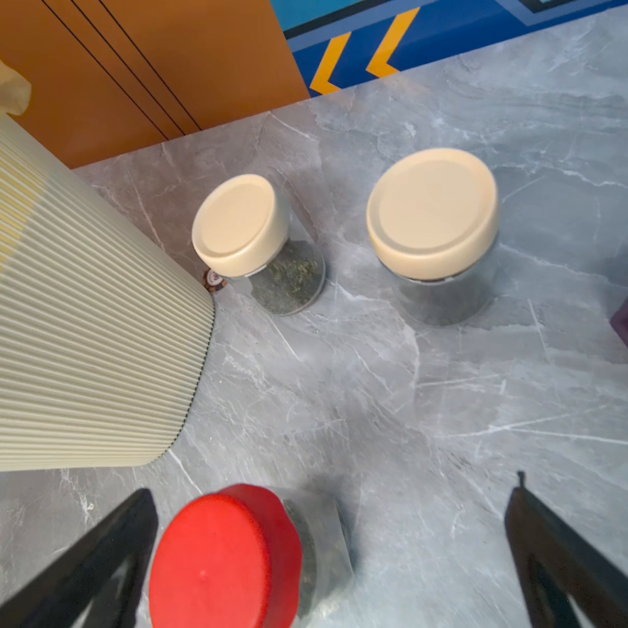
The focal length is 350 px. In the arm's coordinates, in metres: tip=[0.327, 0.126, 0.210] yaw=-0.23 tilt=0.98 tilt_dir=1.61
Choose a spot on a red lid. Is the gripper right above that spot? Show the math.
Red lid: pixel (227, 563)
Where the gripper would land: (431, 501)
Offset right in the image ~ -0.075 m
Offset up in the image ~ -0.023 m
Image right, in the arm's axes = (cos(yaw), sin(yaw)) = (cos(-0.23), sin(-0.23)) = (0.974, -0.228)
Image up, in the arm's axes = (-sin(yaw), cos(yaw)) = (0.228, 0.974)
Move = offset right * image right + offset up * image up = -0.075 * (0.974, -0.228) + (-0.023) * (0.228, 0.974) = (-0.078, -0.005) m
New position = tip + move = (0.327, 0.126) + (-0.078, -0.005) = (0.249, 0.121) m
Distance to move = sqrt((-0.078)**2 + (-0.005)**2) = 0.078 m
Lined up (within 0.02 m)? 0.078 >= 0.02, so no
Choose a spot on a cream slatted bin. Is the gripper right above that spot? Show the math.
Cream slatted bin: pixel (25, 325)
Where the gripper would land: (431, 501)
Offset right in the image ~ -0.217 m
Offset up in the image ~ 0.092 m
Image right, in the arm's axes = (cos(yaw), sin(yaw)) = (cos(-0.23), sin(-0.23)) = (0.974, -0.228)
Image up, in the arm's axes = (-sin(yaw), cos(yaw)) = (0.228, 0.974)
Move = offset right * image right + offset up * image up = -0.217 * (0.974, -0.228) + 0.092 * (0.228, 0.974) = (-0.190, 0.139) m
New position = tip + move = (0.327, 0.126) + (-0.190, 0.139) = (0.137, 0.265) m
Distance to move = sqrt((-0.190)**2 + 0.139**2) = 0.235 m
Lined up (within 0.02 m)? 0.235 >= 0.02, so no
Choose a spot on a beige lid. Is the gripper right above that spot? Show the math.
Beige lid: pixel (242, 219)
Where the gripper would land: (431, 501)
Offset right in the image ~ -0.110 m
Offset up in the image ~ 0.189 m
Image right, in the arm's axes = (cos(yaw), sin(yaw)) = (cos(-0.23), sin(-0.23)) = (0.974, -0.228)
Image up, in the arm's axes = (-sin(yaw), cos(yaw)) = (0.228, 0.974)
Move = offset right * image right + offset up * image up = -0.110 * (0.974, -0.228) + 0.189 * (0.228, 0.974) = (-0.064, 0.209) m
New position = tip + move = (0.327, 0.126) + (-0.064, 0.209) = (0.263, 0.335) m
Distance to move = sqrt((-0.064)**2 + 0.209**2) = 0.219 m
Lined up (within 0.02 m)? 0.219 >= 0.02, so no
